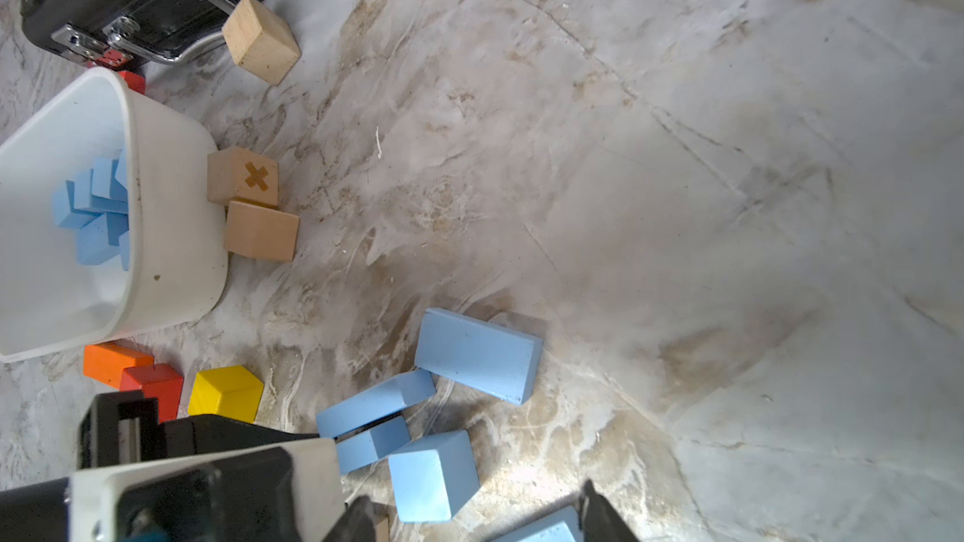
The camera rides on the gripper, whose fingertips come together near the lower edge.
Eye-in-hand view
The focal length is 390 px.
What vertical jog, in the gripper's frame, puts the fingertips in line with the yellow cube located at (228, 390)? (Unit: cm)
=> 7.6 cm down
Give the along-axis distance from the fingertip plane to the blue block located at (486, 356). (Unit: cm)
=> 8.9 cm
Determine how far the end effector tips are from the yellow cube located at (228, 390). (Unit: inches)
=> 8.9 in
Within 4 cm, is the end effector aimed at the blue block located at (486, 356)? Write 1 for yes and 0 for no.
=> 1
